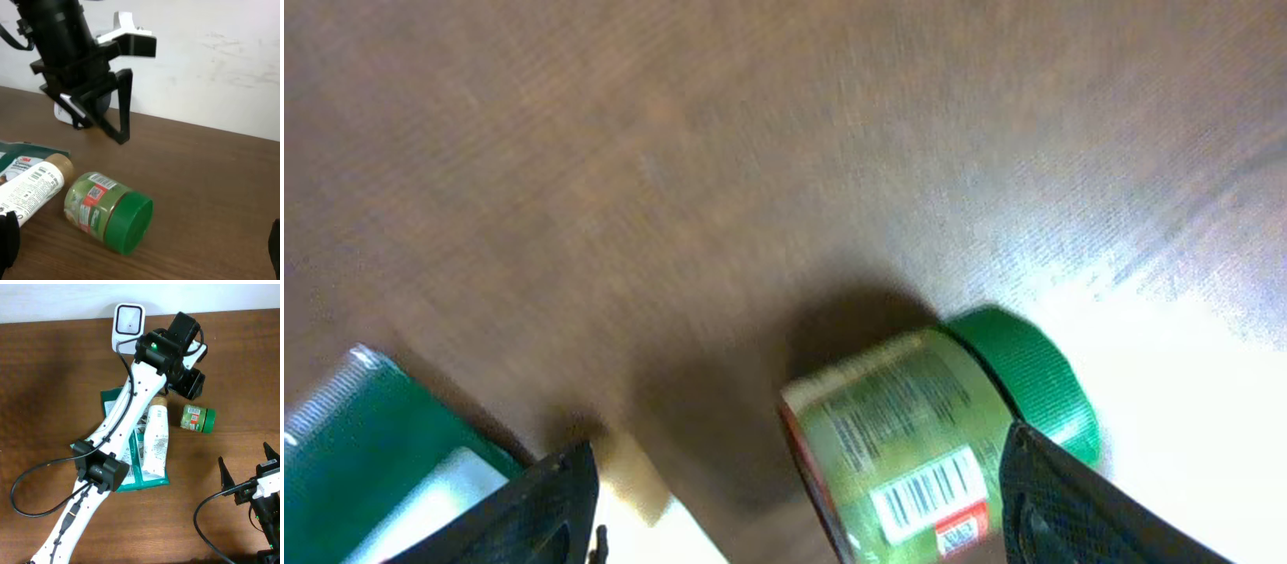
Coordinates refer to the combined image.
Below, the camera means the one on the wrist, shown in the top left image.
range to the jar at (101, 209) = 262 millimeters
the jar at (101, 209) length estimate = 98 millimeters
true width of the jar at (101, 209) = 63 millimeters
